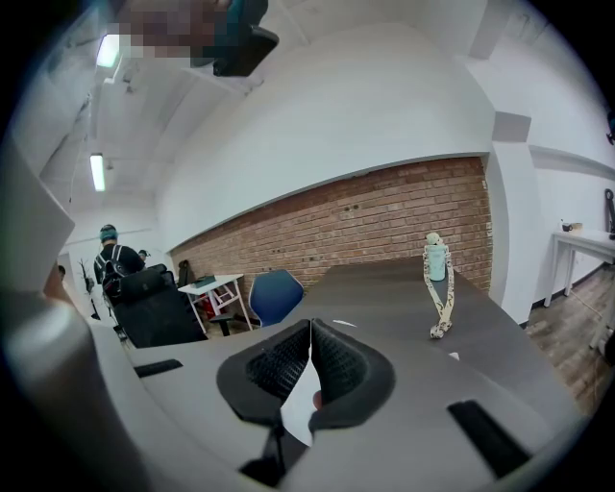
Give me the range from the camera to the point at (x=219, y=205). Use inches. 64.5 inches.
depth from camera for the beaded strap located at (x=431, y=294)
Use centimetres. 50.7 centimetres.
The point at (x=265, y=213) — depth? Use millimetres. 1559 millimetres.
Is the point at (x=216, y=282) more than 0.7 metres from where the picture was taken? Yep.
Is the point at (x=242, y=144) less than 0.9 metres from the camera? Nope.
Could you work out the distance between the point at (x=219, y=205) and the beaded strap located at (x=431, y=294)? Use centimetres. 216.9 centimetres.
